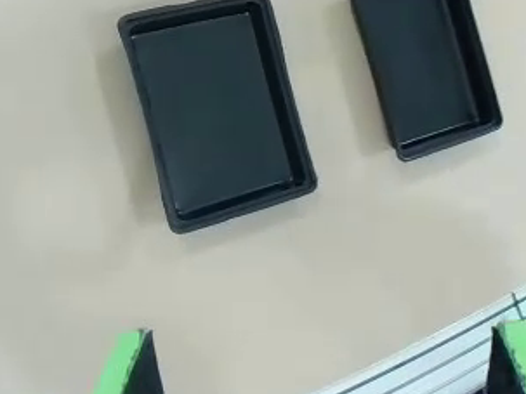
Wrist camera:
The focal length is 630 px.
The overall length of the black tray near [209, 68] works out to 188 mm.
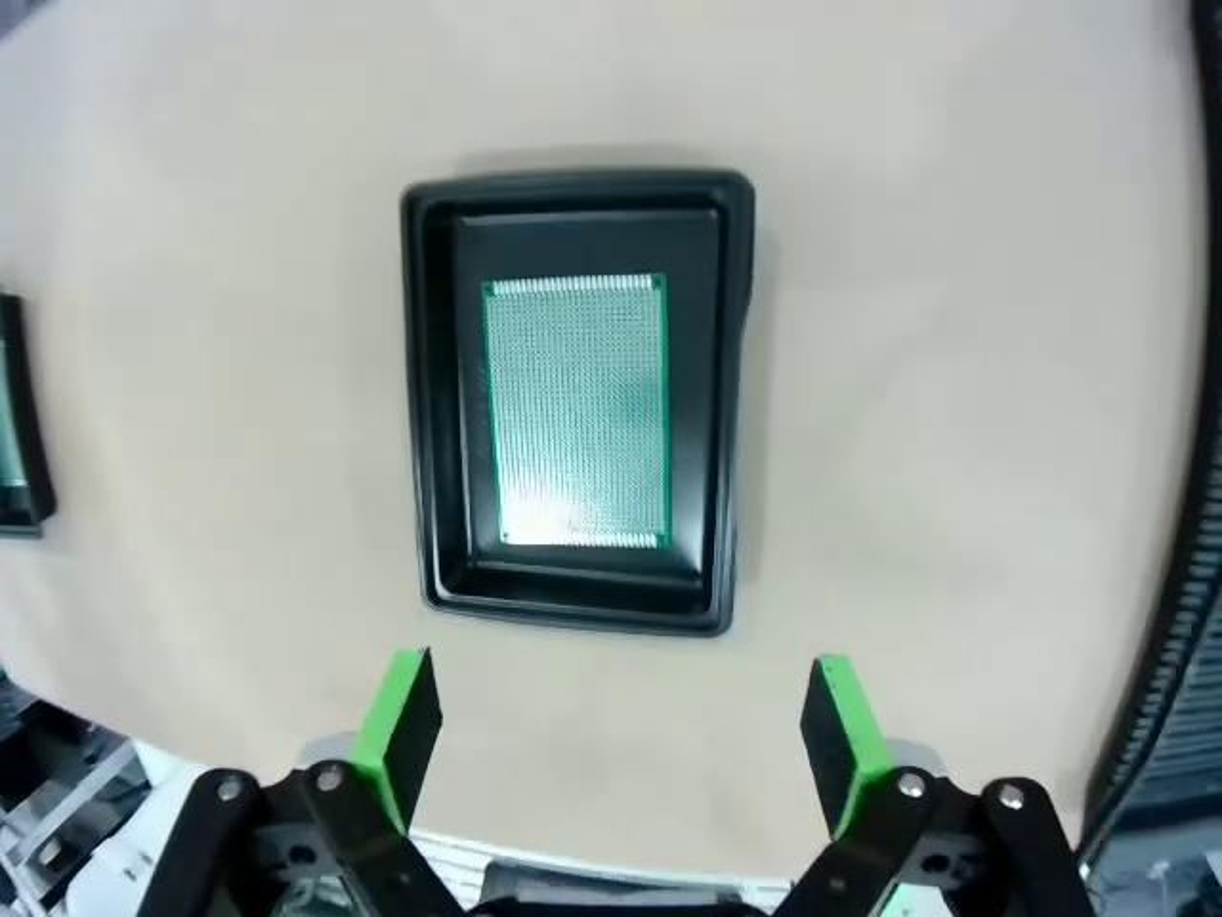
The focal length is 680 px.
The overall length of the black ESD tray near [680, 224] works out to 188 mm.
